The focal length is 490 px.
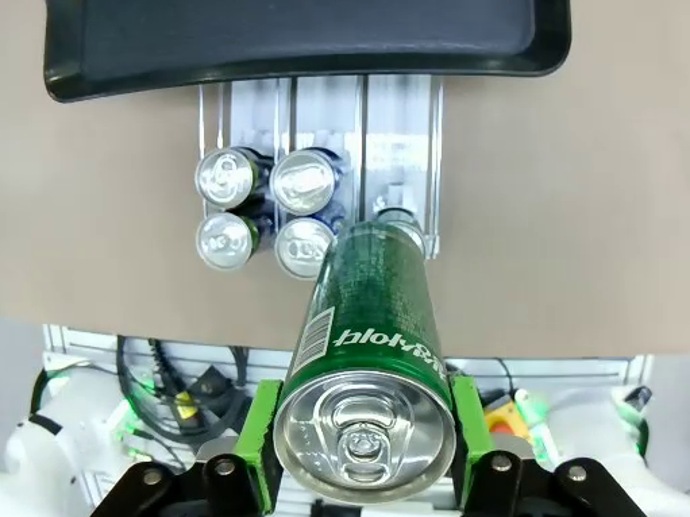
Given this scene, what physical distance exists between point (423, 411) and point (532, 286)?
0.460 meters

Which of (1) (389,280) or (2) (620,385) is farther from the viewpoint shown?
(2) (620,385)

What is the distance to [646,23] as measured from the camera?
44.4cm

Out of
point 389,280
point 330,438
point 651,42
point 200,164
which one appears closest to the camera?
point 330,438

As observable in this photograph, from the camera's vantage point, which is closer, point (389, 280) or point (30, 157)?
point (389, 280)

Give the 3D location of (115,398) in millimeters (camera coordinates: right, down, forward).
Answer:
(-385, 233, 738)

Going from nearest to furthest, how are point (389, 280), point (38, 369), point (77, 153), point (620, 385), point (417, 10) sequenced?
1. point (389, 280)
2. point (417, 10)
3. point (77, 153)
4. point (620, 385)
5. point (38, 369)

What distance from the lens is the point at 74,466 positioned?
60.2 centimetres

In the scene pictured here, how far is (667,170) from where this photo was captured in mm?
481

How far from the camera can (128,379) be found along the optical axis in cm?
75.7

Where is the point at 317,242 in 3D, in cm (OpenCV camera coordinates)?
(-2.2, -1.3, 39.3)

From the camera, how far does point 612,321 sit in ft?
1.735

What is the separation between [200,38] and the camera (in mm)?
344

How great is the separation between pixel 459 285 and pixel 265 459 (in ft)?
1.486

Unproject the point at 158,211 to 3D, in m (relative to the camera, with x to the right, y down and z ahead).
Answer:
(-0.220, -0.055, 0.551)

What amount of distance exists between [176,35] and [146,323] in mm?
370

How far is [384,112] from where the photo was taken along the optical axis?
495 mm

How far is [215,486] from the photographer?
90 millimetres

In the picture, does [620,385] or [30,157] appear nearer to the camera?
[30,157]

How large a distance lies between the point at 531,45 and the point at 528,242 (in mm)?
251

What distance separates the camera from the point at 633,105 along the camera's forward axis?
46.9 cm

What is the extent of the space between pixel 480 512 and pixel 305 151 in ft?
1.101

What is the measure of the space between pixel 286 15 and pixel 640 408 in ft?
2.508
